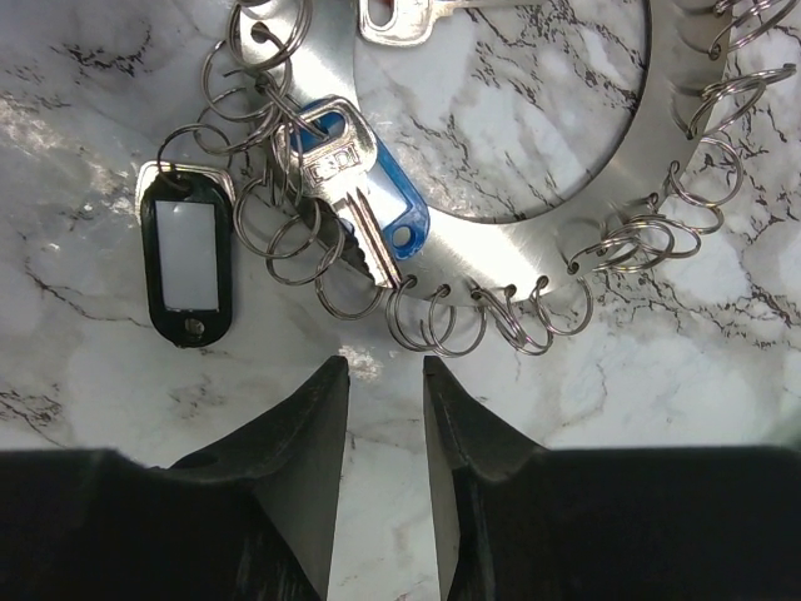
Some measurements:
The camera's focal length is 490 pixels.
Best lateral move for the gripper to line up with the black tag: left.
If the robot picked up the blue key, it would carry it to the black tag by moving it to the left in the frame.
